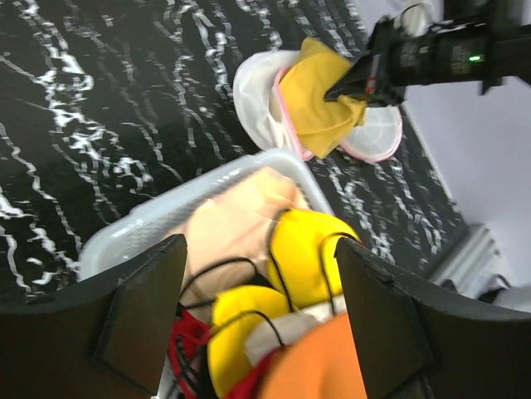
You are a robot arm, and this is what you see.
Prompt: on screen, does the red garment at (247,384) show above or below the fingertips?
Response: below

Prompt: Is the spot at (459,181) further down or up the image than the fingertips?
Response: up

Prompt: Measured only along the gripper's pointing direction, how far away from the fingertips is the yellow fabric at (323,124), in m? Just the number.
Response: 0.306

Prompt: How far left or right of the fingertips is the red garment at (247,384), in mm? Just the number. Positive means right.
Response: -13

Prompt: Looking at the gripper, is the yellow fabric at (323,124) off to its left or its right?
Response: right

